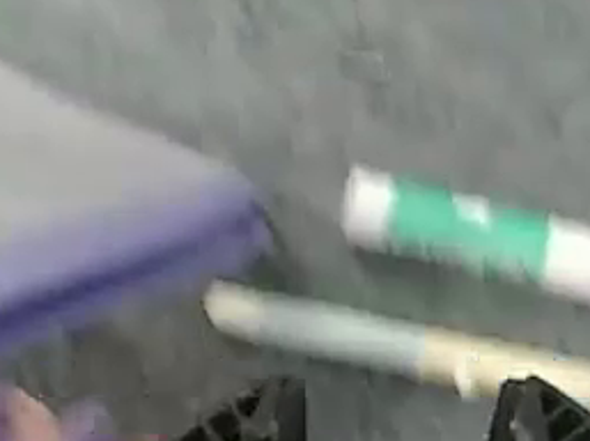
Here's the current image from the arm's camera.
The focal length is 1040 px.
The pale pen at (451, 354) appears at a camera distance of 30.8 cm.
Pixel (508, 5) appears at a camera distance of 34.3 cm.
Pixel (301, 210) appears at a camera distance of 32.7 cm.
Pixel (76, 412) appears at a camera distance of 31.2 cm.
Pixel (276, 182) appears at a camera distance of 33.1 cm.
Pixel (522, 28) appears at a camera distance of 34.0 cm.
